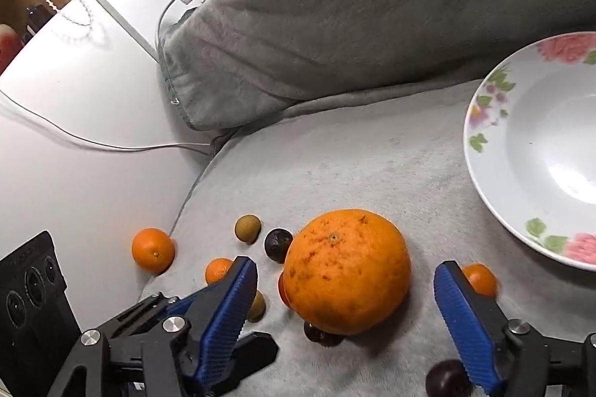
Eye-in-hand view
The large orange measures 7.2 cm across.
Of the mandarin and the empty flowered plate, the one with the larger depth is the mandarin.
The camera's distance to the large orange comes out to 14.2 cm.
